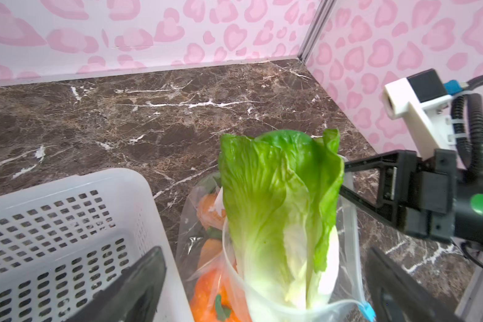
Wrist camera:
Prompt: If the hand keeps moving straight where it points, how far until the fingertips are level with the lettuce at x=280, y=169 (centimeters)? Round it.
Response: 7 centimeters

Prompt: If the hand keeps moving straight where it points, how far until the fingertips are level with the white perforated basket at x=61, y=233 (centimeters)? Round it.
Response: 12 centimeters

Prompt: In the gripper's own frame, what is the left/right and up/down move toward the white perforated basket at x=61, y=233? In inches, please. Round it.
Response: 9 inches left; 5 inches down

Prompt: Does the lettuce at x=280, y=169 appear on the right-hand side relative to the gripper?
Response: Yes

